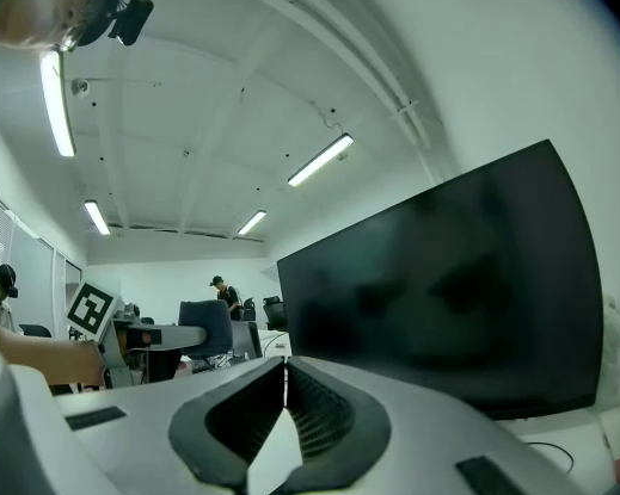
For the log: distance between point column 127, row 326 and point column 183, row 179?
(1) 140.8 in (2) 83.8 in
(1)

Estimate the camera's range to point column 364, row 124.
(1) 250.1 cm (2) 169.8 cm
(1)

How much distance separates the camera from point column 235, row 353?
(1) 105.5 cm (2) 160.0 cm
(1)

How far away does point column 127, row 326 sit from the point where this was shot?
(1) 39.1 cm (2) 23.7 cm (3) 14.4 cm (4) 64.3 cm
(3)

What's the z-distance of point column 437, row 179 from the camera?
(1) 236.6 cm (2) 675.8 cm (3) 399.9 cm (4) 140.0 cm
(1)

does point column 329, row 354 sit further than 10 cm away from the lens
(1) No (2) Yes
(2)

